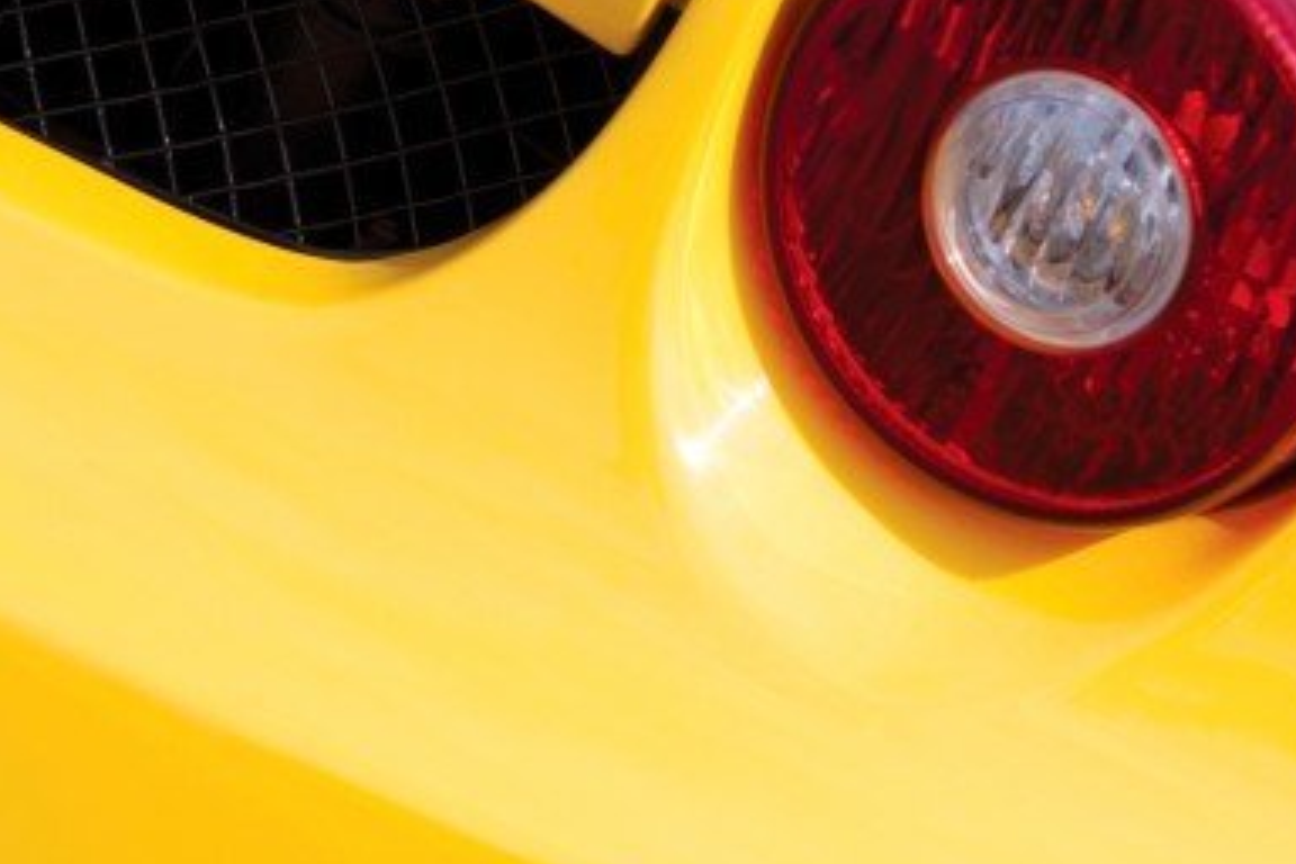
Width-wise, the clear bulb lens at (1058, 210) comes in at 57 mm.
